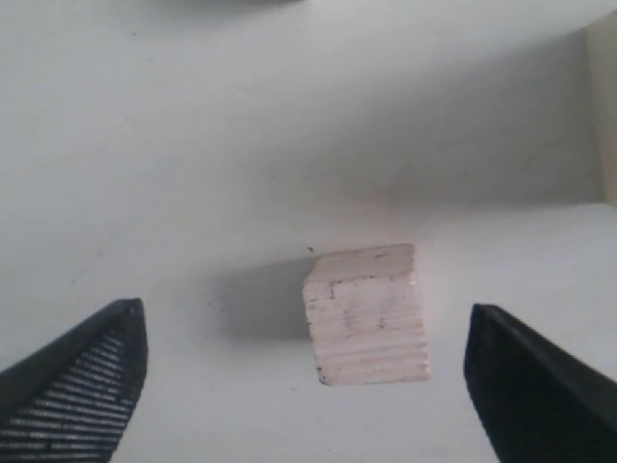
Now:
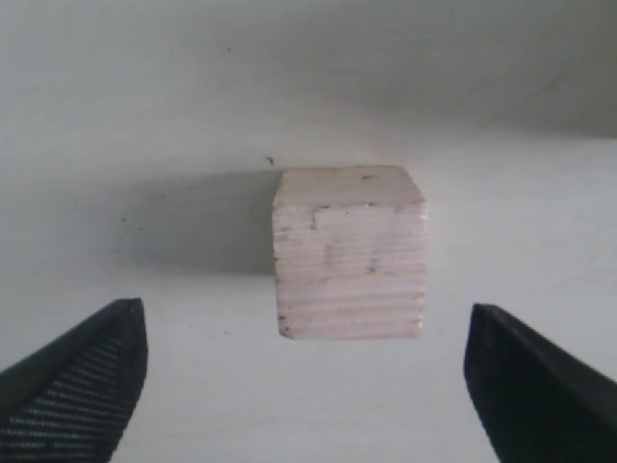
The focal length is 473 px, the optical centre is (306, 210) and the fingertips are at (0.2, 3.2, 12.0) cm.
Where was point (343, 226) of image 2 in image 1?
[354, 295]
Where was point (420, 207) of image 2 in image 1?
[409, 276]
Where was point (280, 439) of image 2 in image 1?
out of view
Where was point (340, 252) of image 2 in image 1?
[355, 314]
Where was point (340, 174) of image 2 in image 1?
[360, 255]
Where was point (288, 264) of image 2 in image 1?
[318, 327]
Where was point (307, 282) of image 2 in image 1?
[334, 339]
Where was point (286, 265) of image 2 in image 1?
[317, 327]
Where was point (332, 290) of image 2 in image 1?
[354, 345]
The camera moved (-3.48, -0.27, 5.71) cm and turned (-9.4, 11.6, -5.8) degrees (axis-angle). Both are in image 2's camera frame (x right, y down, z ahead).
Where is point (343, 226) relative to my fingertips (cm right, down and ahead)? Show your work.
In image 1: (354, 295)
Lens distortion: small
Without the rotation = (354, 295) rotated by (9.4, -11.6, 5.8) degrees = (253, 216)
Disparity in x = 253 - 343 = -90 px
Pixels from centre = 253 - 306 = -53 px
Depth = (focal length · move right - pixels from centre · move ahead) / disparity = (473 · (-3.48) - (-53) · 5.71) / (-90) = (-1646.04 - (-302.63)) / (-90) = -1343.41 / (-90) = 14.9 cm
Right of the camera = (x - centre x) · depth / focal length = (343 - 306) · 14.9 / 473 = 1.2 cm
Down from the camera = (y - centre y) · depth / focal length = (226 - 210) · 14.9 / 473 = 0.5 cm
From the fingertips = (right, down, depth) - fingertips = (1.2, 0.5, 14.9) - (0.2, 3.2, 12.0) = (1.0, -2.7, 2.9) cm
Between the fingers? no
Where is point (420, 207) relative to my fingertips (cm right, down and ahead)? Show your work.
In image 1: (409, 276)
Lens distortion: small
Without the rotation = (409, 276) rotated by (9.4, -11.6, 5.8) degrees = (308, 202)
Disparity in x = 308 - 420 = -112 px
Pixels from centre = 308 - 306 = 2 px
Depth = (focal length · move right - pixels from centre · move ahead) / disparity = (473 · (-3.48) - 2 · 5.71) / (-112) = (-1646.04 - 11.42) / (-112) = -1657.46 / (-112) = 14.8 cm
Right of the camera = (x - centre x) · depth / focal length = (420 - 306) · 14.8 / 473 = 3.6 cm
Down from the camera = (y - centre y) · depth / focal length = (207 - 210) · 14.8 / 473 = -0.1 cm
From the fingertips = (right, down, depth) - fingertips = (3.6, -0.1, 14.8) - (0.2, 3.2, 12.0) = (3.4, -3.3, 2.8) cm
Between the fingers? no
